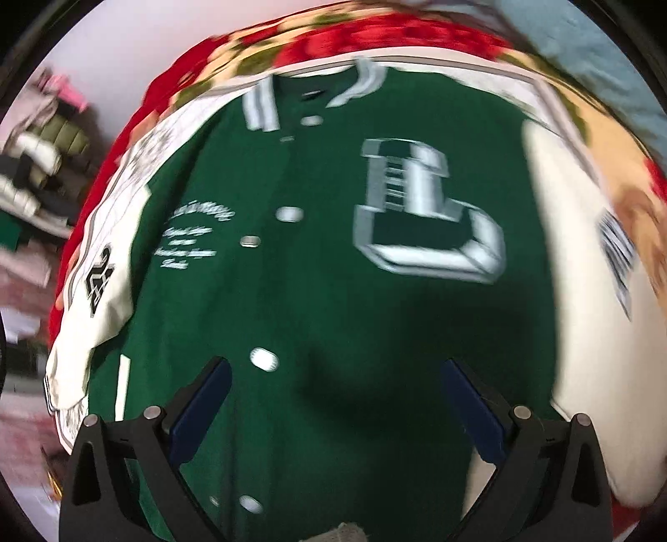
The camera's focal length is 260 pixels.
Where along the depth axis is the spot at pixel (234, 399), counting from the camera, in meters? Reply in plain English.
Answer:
The spot at pixel (234, 399) lies at roughly 0.177 m from the camera.
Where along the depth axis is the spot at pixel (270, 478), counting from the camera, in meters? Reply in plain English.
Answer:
The spot at pixel (270, 478) lies at roughly 0.147 m from the camera.
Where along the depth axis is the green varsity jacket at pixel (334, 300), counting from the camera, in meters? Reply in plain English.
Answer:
The green varsity jacket at pixel (334, 300) lies at roughly 0.188 m from the camera.
